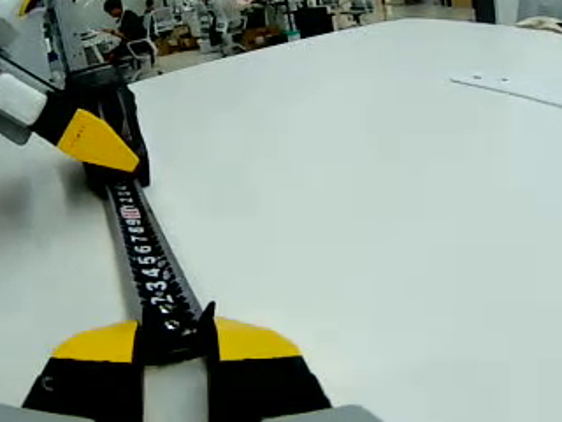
What's the camera's distance to point [455, 211]? I need it in centimeters. Reply in plain English.
Answer: The depth is 18.4 cm.
What's the camera's distance to point [280, 271]? I need it in centimeters. Reply in plain English.
Answer: The depth is 16.4 cm.
What's the camera's distance to point [158, 27]? I need it in centimeters. Reply in plain English.
Answer: The depth is 494.1 cm.
What's the camera's distance to point [222, 97]? I need it in centimeters. Reply in plain English.
Answer: The depth is 41.6 cm.
